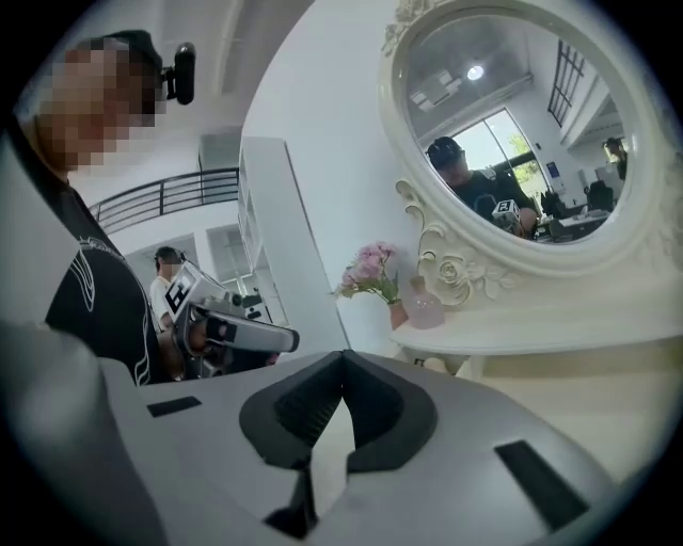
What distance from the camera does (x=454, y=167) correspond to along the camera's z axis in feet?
0.843

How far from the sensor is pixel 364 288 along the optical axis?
15.66 inches

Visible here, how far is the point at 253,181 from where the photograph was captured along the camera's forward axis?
0.685m

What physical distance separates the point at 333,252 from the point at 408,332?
48.7 centimetres

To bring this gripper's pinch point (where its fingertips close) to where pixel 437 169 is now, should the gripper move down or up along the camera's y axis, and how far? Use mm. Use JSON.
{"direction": "up", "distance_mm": 269}

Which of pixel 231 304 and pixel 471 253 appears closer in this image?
pixel 231 304

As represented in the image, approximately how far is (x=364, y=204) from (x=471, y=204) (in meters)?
0.325

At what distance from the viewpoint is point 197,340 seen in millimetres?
153

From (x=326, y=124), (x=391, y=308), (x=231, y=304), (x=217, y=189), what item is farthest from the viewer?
(x=217, y=189)

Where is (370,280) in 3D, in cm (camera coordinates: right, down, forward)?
(7.0, 2.1, 38.4)

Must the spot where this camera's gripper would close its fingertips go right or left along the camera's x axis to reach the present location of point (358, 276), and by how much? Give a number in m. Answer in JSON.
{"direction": "right", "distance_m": 0.045}

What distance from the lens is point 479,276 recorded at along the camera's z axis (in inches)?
10.21

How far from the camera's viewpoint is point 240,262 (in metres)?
3.219

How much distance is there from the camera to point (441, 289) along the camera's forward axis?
33.0 centimetres

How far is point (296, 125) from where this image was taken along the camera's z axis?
2.249ft

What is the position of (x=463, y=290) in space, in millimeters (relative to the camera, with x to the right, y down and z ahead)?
(251, 37, 285)

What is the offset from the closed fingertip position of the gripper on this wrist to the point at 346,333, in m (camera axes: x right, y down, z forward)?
(0.031, 0.271, 0.719)

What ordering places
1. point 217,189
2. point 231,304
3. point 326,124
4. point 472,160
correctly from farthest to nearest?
point 217,189, point 326,124, point 472,160, point 231,304

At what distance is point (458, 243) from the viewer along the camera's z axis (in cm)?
28.1

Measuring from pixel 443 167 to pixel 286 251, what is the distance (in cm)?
67.2

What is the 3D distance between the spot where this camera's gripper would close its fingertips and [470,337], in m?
0.251

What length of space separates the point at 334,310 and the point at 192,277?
0.701m

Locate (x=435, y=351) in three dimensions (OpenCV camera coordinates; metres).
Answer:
(0.159, 0.133, 0.234)

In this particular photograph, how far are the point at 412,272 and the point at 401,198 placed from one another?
0.202m

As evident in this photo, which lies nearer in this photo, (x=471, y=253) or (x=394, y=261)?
(x=471, y=253)

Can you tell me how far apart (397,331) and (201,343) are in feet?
1.181

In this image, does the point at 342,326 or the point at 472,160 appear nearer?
the point at 472,160
